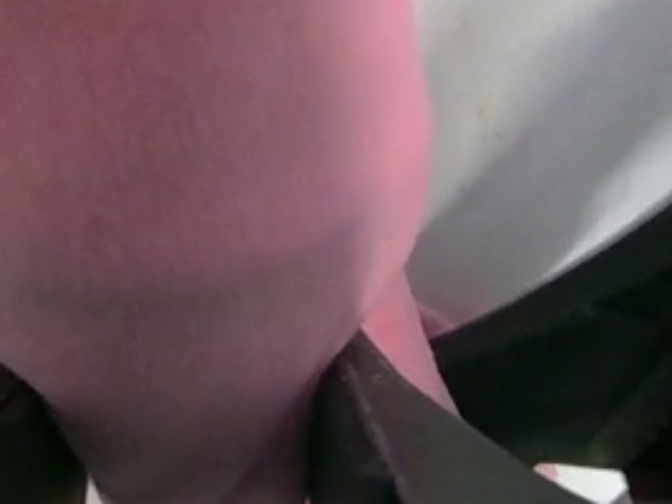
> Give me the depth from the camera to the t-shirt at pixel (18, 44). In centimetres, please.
8.1
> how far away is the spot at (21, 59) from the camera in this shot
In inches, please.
3.2
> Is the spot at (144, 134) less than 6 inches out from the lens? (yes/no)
Yes.
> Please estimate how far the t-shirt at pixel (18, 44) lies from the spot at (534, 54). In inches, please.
5.5
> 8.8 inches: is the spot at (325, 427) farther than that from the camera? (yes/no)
No.
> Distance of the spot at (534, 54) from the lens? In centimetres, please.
20.2
